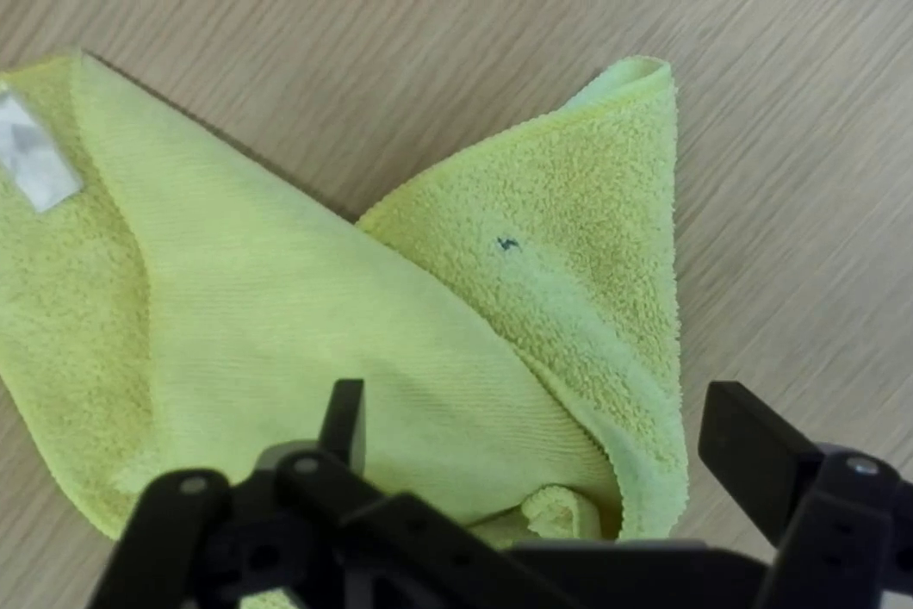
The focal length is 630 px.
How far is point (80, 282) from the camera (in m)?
0.211
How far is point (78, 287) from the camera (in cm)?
21.1
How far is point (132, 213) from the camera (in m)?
0.196
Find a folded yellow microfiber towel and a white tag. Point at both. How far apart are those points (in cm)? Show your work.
Folded yellow microfiber towel: at (276, 301), depth ~ 18.7 cm
White tag: at (21, 147), depth ~ 20.1 cm
Offset in the image plane ~ 9.7 cm
Depth offset = 20.1 - 18.7 = 1.4 cm
Total distance = sqrt(offset in the image plane**2 + depth offset**2) = sqrt(9.7**2 + 1.4**2) = 9.8 cm
